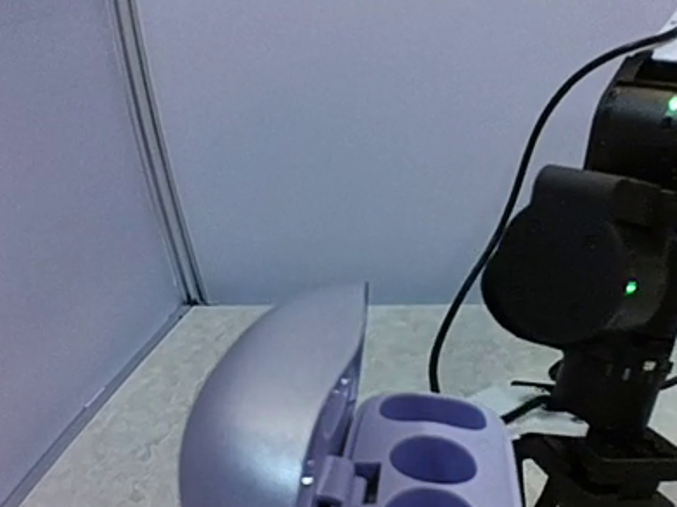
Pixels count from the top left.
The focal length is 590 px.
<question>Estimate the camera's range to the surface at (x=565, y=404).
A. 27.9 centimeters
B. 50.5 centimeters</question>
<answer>A</answer>
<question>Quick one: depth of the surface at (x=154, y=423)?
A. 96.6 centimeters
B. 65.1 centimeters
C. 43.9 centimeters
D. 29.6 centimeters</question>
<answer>B</answer>
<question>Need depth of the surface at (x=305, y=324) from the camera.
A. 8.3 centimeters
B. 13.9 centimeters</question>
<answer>A</answer>
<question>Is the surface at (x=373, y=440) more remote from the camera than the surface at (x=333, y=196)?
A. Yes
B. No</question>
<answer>B</answer>
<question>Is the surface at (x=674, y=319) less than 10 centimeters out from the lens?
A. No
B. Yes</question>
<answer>A</answer>
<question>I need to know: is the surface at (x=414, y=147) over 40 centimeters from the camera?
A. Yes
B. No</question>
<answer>A</answer>
